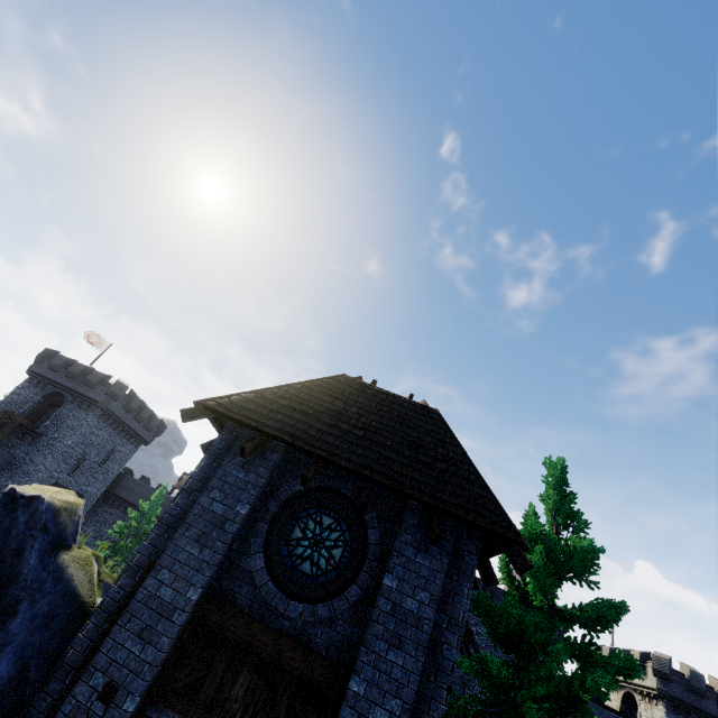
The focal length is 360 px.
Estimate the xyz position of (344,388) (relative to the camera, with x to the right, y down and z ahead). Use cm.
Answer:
(-40, 84, 1016)

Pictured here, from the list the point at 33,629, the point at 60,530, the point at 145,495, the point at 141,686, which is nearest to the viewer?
the point at 141,686

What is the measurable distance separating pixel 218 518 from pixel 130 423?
41.9m

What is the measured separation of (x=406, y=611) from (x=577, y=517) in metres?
6.47

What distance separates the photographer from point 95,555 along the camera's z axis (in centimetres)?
1513

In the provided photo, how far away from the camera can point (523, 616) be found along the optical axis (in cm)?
808

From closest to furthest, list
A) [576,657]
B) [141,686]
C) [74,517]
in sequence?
[141,686], [74,517], [576,657]

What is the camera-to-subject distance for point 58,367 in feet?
127

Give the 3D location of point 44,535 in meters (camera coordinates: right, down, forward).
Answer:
(-5.86, 3.29, 6.68)

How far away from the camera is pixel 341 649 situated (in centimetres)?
604

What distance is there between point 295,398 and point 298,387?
610 mm

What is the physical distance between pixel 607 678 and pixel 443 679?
3.17 metres

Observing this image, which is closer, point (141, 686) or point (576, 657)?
point (141, 686)

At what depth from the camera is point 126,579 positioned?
6398mm

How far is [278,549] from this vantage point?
6977mm

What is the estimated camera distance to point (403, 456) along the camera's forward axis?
26.3ft

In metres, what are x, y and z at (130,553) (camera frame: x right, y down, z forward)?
(-22.24, 18.96, 34.97)

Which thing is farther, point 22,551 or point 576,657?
point 576,657

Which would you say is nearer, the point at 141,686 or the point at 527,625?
the point at 141,686

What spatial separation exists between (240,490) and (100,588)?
12.0 meters

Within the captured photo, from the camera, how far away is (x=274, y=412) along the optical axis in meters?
8.27

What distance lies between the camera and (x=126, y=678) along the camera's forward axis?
5.51 meters

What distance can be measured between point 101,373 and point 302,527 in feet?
134
